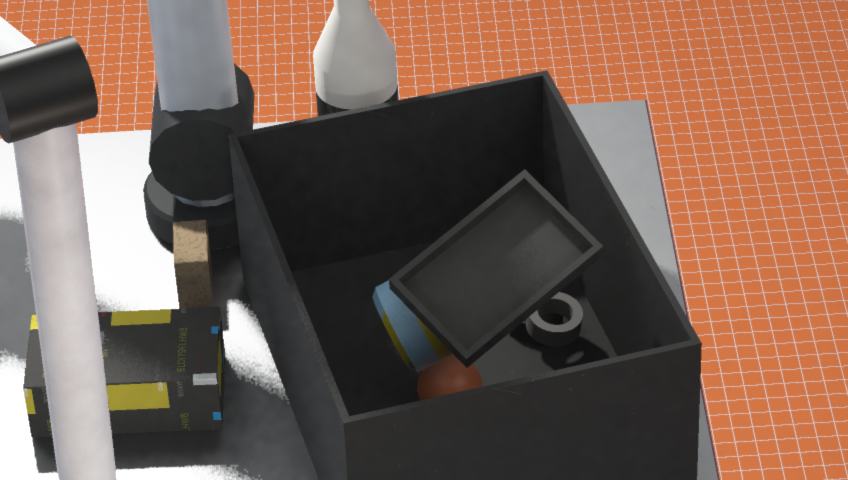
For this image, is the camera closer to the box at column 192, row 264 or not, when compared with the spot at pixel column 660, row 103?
Yes
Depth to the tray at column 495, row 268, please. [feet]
About 7.8 ft
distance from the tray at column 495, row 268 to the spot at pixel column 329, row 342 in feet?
About 0.7 ft
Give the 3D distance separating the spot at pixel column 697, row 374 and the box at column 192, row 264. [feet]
About 1.7 ft
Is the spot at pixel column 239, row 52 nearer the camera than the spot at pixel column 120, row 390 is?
No
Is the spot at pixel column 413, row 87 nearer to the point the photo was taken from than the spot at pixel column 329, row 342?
No
